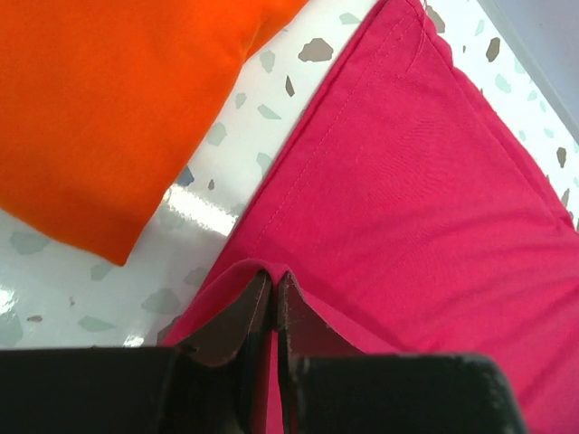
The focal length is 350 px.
**Question:** Sideways move to line up with the cloth at (401, 192), please. A rough figure will do.
**Answer:** 3 inches right

**Question:** What is the forward (approach-axis) distance from the jaw tips to the cloth at (401, 192)? A rough figure will do.
**Answer:** Approximately 3 inches

